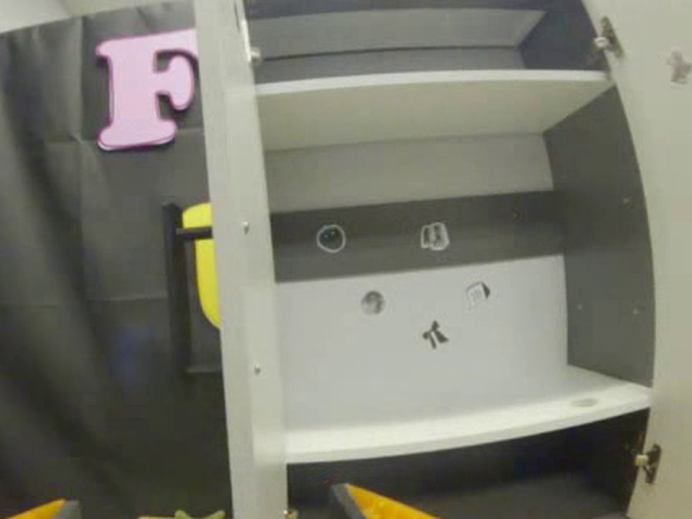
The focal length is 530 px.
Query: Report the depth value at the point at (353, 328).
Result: About 588 millimetres
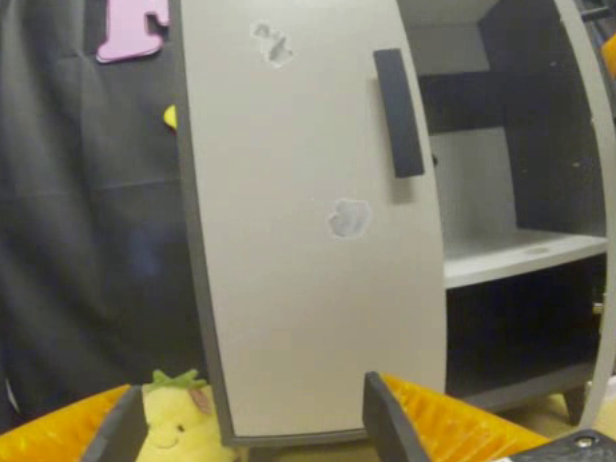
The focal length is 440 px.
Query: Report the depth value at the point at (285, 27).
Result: About 417 millimetres
